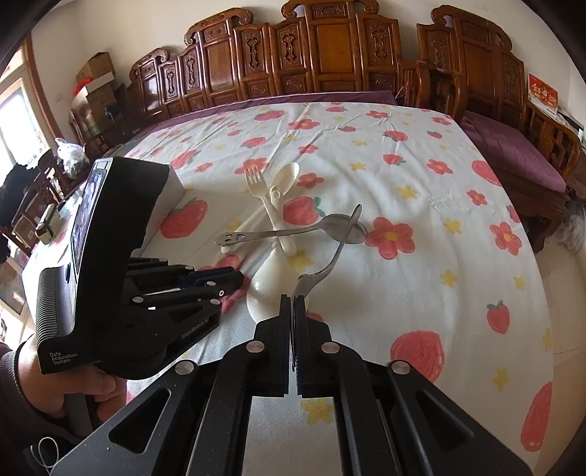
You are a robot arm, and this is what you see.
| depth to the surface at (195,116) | 1110 mm |
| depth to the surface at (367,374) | 63 mm |
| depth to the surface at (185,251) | 256 mm |
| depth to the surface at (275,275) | 195 mm |
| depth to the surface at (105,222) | 66 mm |
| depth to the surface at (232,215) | 280 mm |
